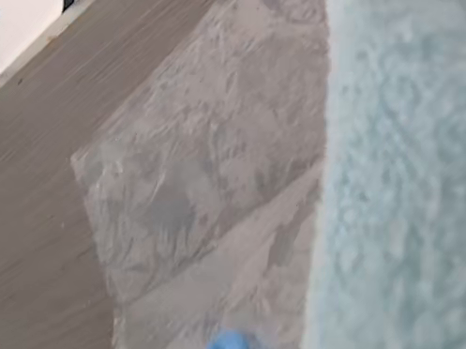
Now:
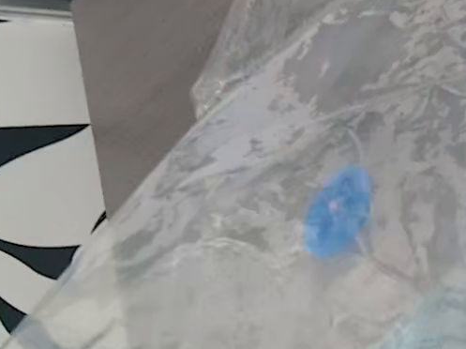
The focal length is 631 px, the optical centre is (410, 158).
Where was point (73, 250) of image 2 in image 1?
out of view
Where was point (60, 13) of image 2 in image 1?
out of view
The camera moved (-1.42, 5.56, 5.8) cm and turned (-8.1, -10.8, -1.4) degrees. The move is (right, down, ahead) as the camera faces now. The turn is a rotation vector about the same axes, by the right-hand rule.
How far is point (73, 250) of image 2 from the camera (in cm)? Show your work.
Match in image 1: out of view, so can't triangulate
Estimated depth ≈ 76.2 cm
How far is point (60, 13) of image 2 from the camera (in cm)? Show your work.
Match in image 1: out of view, so can't triangulate
Estimated depth ≈ 80.4 cm
